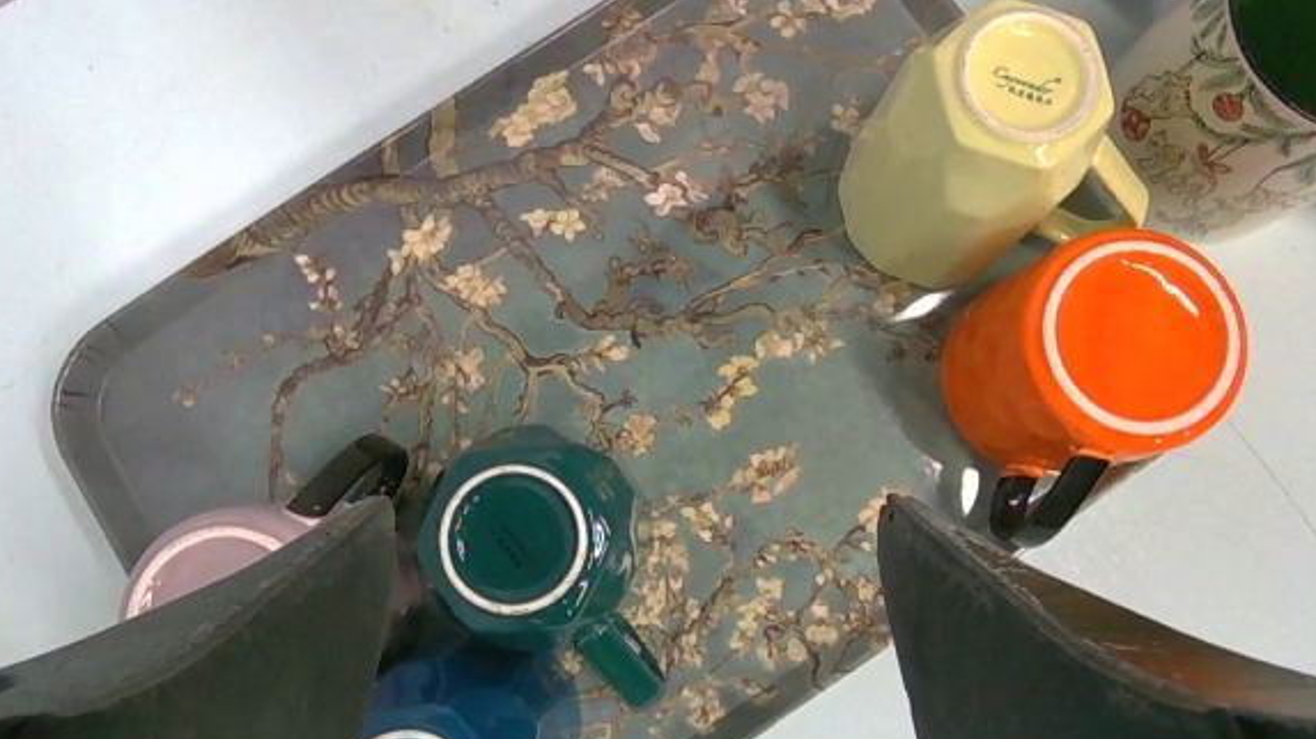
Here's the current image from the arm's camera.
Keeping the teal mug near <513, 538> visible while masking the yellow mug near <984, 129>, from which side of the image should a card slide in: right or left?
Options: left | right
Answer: right
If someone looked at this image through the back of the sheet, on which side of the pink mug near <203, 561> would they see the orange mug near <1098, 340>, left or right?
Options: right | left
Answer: left
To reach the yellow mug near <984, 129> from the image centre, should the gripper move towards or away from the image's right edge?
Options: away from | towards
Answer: towards
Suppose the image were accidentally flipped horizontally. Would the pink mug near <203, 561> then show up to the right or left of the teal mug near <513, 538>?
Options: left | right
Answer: right
